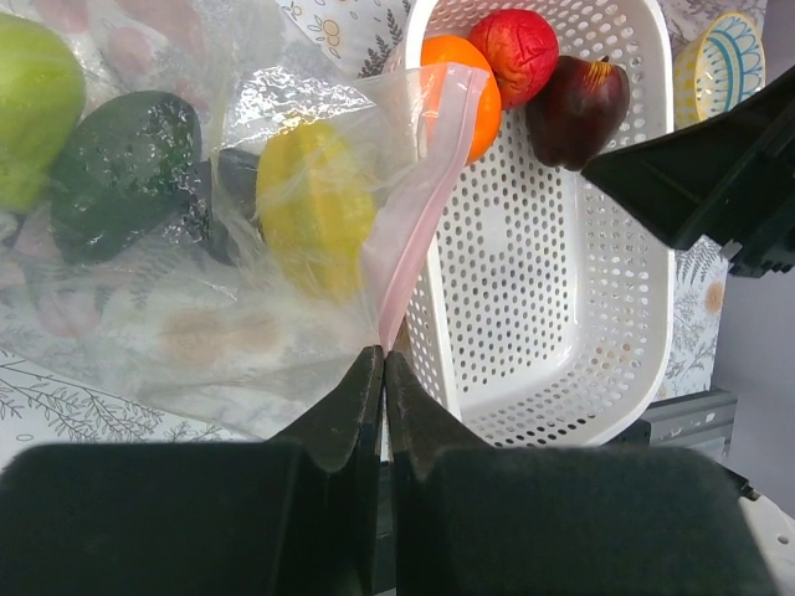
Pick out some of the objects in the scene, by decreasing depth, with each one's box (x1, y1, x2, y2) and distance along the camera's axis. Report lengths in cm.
yellow patterned cup: [675, 12, 765, 128], 49.4 cm
white plastic basket: [388, 0, 673, 446], 46.0 cm
red peach: [467, 9, 559, 109], 32.3 cm
orange fruit: [421, 35, 502, 163], 30.8 cm
dark green avocado: [50, 91, 201, 264], 25.5 cm
yellow fruit: [257, 120, 376, 302], 23.5 cm
green apple: [0, 14, 86, 214], 23.2 cm

